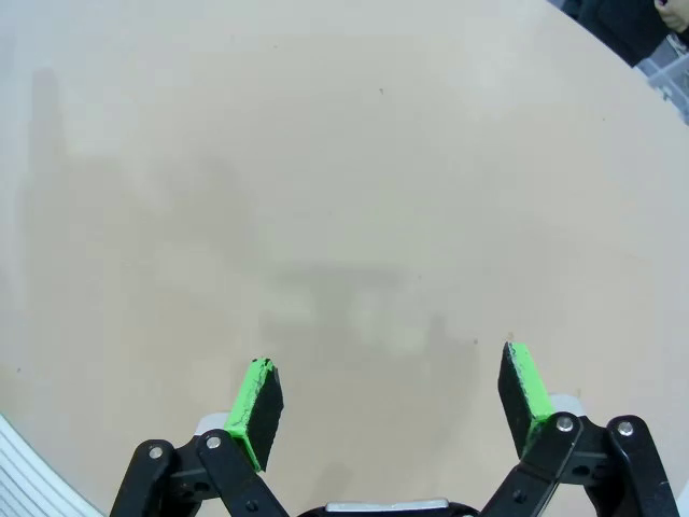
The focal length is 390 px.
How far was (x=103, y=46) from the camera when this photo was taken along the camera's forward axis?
1.000 ft

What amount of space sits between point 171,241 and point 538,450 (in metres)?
0.261

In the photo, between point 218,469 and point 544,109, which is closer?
point 218,469

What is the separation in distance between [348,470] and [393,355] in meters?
0.083

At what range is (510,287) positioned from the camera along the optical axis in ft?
0.845

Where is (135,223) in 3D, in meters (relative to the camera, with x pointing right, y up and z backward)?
(-0.155, 0.036, -0.271)

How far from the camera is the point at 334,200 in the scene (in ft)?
0.884

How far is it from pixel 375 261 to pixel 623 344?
21.1 cm

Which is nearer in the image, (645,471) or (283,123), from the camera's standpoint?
(645,471)

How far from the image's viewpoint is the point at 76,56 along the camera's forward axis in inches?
12.01

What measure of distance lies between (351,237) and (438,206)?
6.6 centimetres

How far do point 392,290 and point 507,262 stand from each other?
0.282ft

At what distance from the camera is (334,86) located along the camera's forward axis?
0.937ft

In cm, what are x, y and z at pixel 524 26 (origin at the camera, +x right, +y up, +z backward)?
(17.9, 23.4, -29.6)

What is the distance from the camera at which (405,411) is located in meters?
0.245

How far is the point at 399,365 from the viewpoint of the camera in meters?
0.250

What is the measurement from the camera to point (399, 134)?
0.277m

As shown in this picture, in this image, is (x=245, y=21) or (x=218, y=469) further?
(x=245, y=21)

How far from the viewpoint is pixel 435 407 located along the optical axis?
0.805 ft

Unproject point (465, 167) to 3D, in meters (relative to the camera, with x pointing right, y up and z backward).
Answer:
(0.093, 0.076, -0.272)

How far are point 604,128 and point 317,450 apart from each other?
0.354 metres
